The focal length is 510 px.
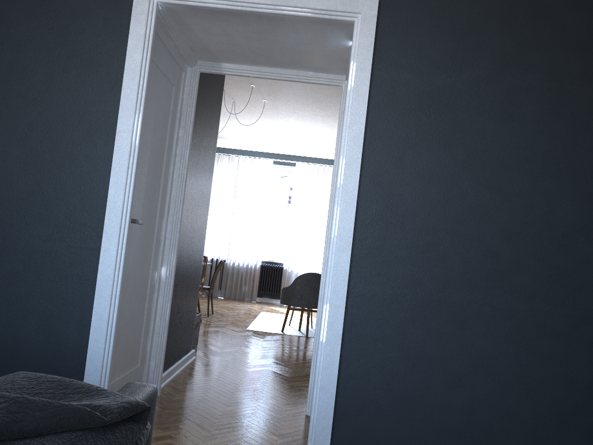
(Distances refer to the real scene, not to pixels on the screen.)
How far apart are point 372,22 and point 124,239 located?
1569 mm

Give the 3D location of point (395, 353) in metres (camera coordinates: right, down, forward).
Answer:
(0.46, 0.57, 2.39)

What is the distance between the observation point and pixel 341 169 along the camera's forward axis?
95.5 inches

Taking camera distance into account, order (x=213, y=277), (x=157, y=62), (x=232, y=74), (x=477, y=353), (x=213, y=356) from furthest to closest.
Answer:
1. (x=213, y=277)
2. (x=213, y=356)
3. (x=232, y=74)
4. (x=157, y=62)
5. (x=477, y=353)

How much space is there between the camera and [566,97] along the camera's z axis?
7.95 ft

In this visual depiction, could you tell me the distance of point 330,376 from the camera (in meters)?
2.37

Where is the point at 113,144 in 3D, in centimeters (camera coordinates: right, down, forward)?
(-89, -42, 248)

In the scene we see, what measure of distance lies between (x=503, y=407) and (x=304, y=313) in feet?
21.7

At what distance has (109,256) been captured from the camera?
2.42 m

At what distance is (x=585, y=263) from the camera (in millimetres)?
2385

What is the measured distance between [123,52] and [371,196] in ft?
4.57

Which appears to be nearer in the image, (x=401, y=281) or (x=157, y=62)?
(x=401, y=281)

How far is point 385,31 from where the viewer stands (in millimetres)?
2465

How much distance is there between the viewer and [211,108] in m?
4.23

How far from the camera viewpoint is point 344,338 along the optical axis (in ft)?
7.88

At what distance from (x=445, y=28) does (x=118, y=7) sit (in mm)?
1589

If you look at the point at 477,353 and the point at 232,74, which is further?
the point at 232,74

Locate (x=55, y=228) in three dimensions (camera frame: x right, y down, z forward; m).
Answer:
(-1.16, -0.01, 2.47)

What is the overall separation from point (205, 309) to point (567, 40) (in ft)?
21.2

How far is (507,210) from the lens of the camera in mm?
2408

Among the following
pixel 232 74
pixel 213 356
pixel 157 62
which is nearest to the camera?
pixel 157 62

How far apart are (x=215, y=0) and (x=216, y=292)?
25.8ft

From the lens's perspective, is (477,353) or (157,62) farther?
(157,62)
